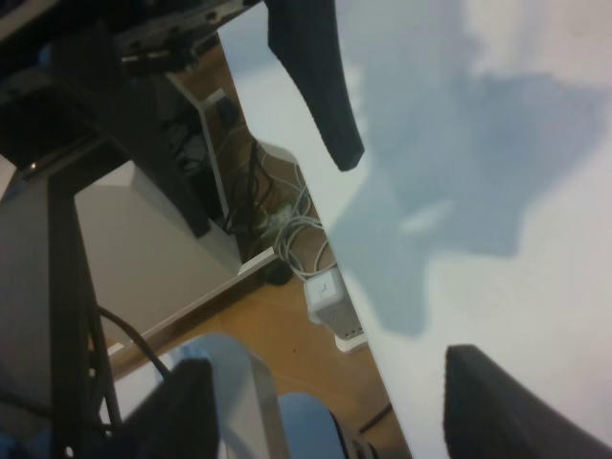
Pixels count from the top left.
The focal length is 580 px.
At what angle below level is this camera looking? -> Approx. 44°
